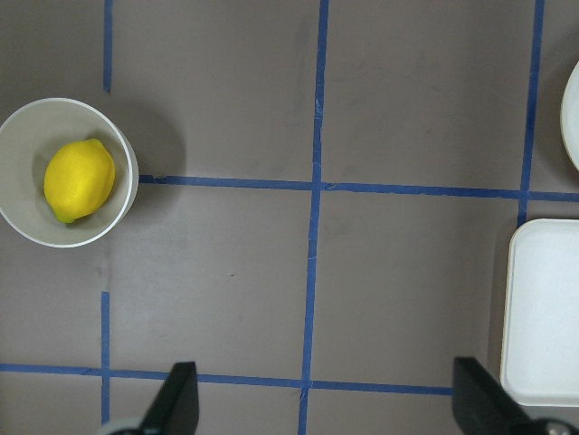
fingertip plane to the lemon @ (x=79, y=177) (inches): 11.2
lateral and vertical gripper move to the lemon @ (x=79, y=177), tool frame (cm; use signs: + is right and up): [-23.2, 6.8]
